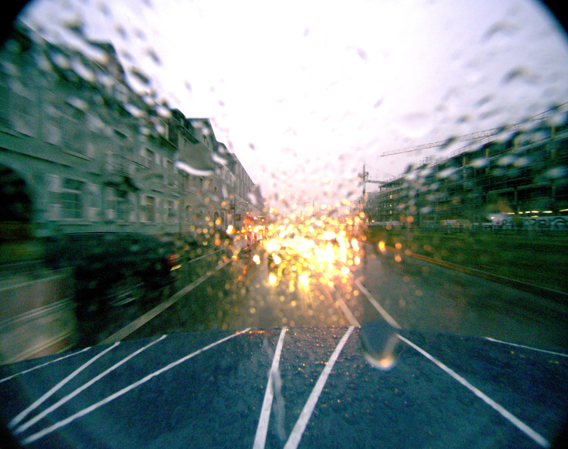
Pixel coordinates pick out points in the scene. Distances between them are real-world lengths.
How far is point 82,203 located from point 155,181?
6018mm

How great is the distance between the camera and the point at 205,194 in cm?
2570

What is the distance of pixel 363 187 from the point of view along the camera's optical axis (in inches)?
1008

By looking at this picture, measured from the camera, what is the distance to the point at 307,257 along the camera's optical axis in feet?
29.8

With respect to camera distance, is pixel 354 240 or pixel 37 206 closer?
pixel 37 206

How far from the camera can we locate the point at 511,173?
3932cm

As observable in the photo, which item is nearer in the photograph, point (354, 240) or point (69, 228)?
point (69, 228)

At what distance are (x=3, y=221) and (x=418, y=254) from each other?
58.3 ft

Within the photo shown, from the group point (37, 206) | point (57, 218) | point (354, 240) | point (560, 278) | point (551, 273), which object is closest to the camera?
point (560, 278)

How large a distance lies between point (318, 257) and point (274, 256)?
11.0ft

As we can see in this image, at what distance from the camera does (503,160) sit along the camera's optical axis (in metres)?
42.1

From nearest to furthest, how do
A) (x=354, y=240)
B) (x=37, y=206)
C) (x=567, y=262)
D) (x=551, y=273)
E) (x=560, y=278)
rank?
(x=560, y=278) → (x=551, y=273) → (x=37, y=206) → (x=567, y=262) → (x=354, y=240)

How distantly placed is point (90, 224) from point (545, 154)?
60.7 metres

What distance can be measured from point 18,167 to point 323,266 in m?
12.3

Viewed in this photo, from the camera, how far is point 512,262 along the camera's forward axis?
8651 millimetres

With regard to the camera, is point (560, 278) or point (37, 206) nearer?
point (560, 278)

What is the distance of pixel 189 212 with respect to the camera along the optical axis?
2199 centimetres

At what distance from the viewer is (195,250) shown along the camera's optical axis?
41.7 feet

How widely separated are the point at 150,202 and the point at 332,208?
105 feet

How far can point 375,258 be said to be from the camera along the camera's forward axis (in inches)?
391

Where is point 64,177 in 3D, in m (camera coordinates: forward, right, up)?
(9.12, -10.08, 2.23)

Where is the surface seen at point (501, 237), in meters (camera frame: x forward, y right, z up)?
(24.88, 27.05, -1.40)

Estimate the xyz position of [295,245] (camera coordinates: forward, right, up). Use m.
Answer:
(9.13, 0.48, -0.87)
